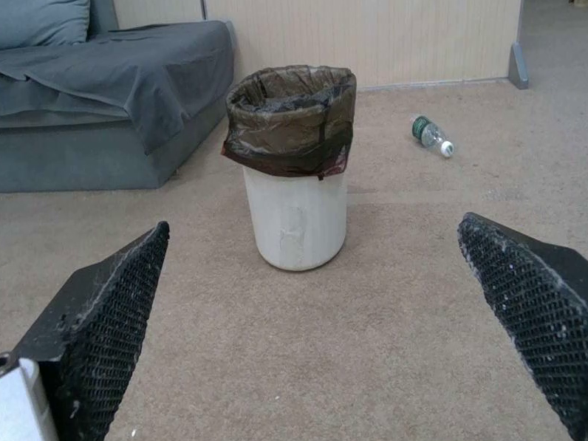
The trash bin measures 0.18 metres across.
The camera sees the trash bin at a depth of 0.56 metres.
